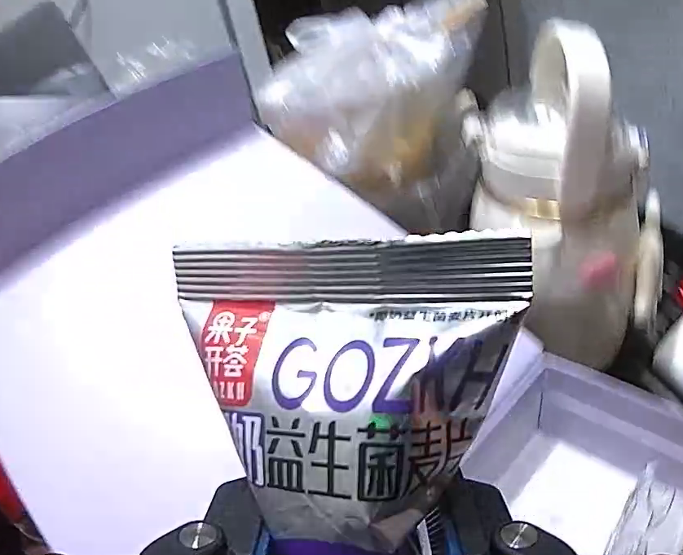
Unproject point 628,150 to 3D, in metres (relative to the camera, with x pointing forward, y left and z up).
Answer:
(0.209, -0.138, 0.064)

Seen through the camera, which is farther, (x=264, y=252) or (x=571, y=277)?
(x=571, y=277)

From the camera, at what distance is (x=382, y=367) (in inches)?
2.82

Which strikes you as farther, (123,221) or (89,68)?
(89,68)

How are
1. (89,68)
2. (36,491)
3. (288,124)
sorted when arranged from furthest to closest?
(89,68) → (288,124) → (36,491)

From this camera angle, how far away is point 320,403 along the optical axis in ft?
0.235

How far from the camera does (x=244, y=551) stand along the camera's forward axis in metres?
0.072

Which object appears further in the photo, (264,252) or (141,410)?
(141,410)

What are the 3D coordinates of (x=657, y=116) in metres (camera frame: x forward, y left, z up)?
(0.575, -0.439, 0.235)

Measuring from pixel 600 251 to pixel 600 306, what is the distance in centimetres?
2.8

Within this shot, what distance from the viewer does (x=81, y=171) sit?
0.236 meters

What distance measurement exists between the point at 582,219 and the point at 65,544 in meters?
0.259

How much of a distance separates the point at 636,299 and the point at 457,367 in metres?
0.187

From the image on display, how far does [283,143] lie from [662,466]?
0.282 m

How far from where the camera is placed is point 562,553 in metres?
0.067

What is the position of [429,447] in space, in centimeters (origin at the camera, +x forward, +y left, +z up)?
(7.1, -1.3, -2.6)

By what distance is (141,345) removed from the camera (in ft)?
0.675

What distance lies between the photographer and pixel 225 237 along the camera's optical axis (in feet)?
0.810

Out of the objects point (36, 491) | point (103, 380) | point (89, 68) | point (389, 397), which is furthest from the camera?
point (89, 68)

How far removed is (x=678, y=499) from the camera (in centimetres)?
15.4

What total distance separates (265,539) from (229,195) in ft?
0.706

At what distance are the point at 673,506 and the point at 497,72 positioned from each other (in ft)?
6.834

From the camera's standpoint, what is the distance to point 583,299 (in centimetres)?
22.1
